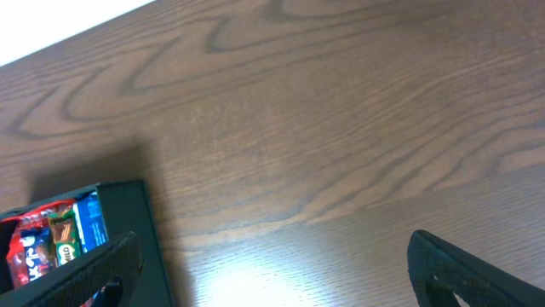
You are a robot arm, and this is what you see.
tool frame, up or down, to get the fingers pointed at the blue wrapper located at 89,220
Down.
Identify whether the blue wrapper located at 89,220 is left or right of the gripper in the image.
Left.
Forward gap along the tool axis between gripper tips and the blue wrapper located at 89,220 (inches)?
7.0 inches.
